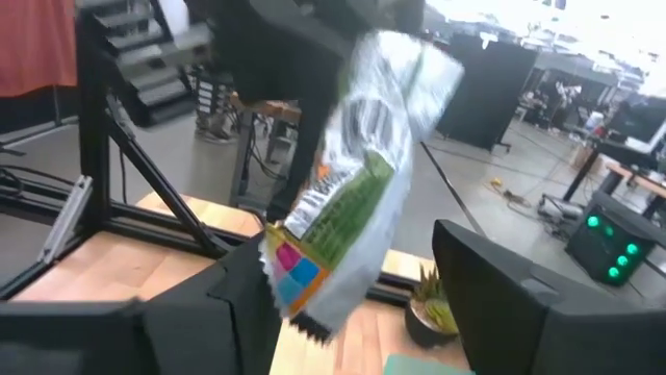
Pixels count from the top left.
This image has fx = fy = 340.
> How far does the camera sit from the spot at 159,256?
61.5 cm.
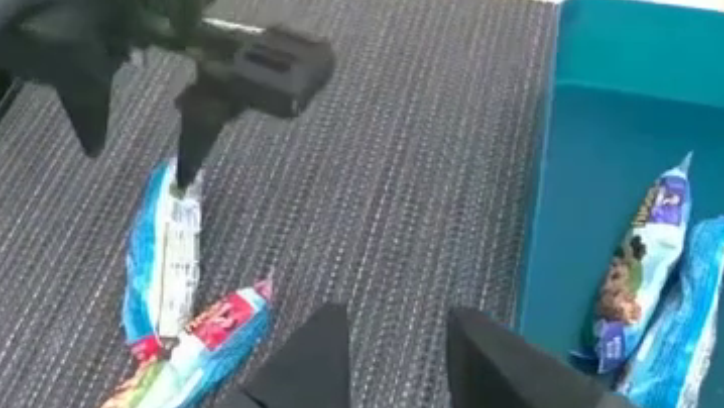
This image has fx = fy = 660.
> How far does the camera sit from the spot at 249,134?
43.4 cm.
